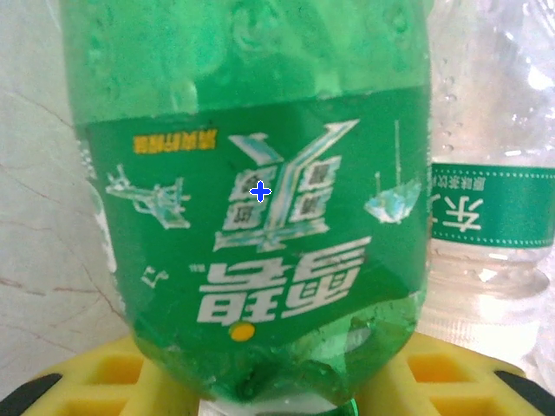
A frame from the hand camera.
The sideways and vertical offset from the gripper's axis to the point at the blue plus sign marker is 0.002m to the left and 0.055m up.
